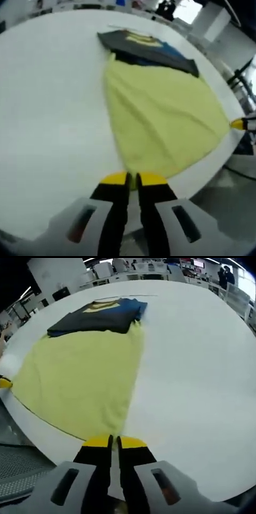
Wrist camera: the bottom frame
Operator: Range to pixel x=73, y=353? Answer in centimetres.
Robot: 20.7 centimetres
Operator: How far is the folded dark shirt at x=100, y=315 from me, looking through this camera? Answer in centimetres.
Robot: 27.7 centimetres
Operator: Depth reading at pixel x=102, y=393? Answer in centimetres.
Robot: 15.0 centimetres
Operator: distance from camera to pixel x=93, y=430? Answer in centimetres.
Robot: 12.5 centimetres
